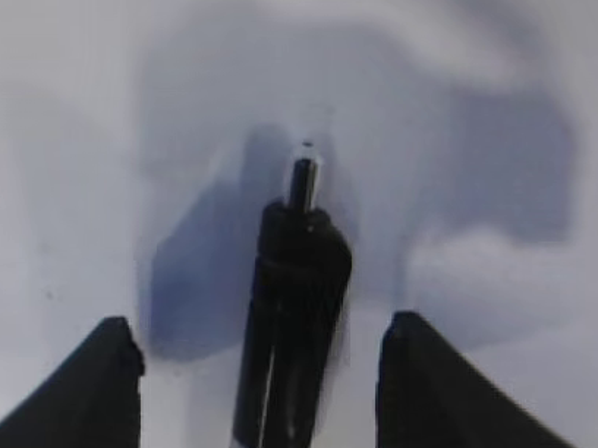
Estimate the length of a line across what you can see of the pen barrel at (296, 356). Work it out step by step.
Real span ≈ 1.5 cm
Endpoints: (242, 349), (329, 361)
Apparent span = √((329 - 242)² + (361 - 349)²) = 88 px
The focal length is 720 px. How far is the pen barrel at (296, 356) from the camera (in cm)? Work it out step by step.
Distance = focal length × real span / apparent span = 720 × 1.5 / 88 = 12.3 cm
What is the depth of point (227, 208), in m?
0.123
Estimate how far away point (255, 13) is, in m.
0.113
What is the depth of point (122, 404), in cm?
10.4
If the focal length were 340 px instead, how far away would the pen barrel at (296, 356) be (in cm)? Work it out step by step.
Distance = focal length × real span / apparent span = 340 × 1.5 / 88 = 5.8 cm
